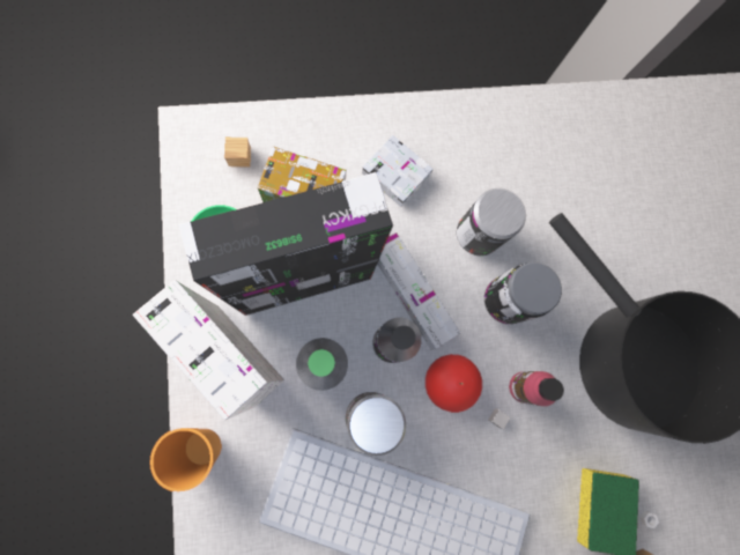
What is the depth value of the cube at (237, 152)? Answer in a sentence. Answer: From the viewpoint of this photo, the cube at (237, 152) is 29.7 in away.
What's the range from the camera to the box at (290, 245)? Answer in a sentence. Answer: From where the picture was taken, the box at (290, 245) is about 18.7 in away.
How far from the camera would you say the point at (523, 530) is? Answer in a sentence. Answer: The point at (523, 530) is at a depth of 27.6 in.
The bottle at (322, 363) — depth? Answer in a sentence. Answer: The distance between the lens and the bottle at (322, 363) is 22.5 in.
